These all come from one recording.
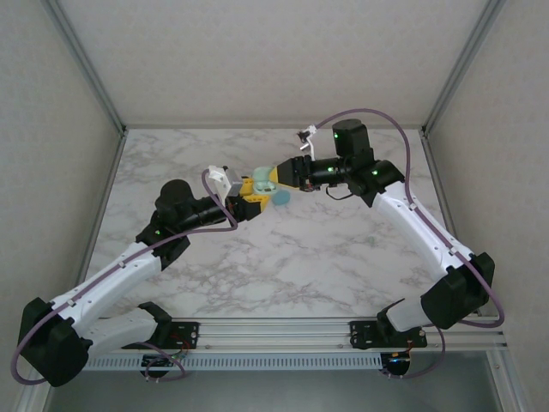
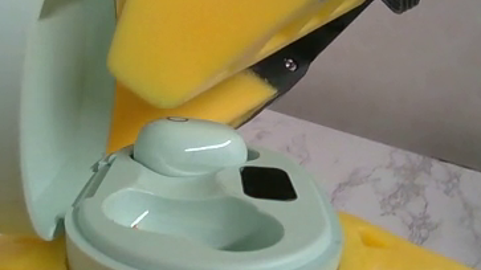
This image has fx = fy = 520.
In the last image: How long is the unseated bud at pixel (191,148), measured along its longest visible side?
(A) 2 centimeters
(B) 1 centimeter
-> (A)
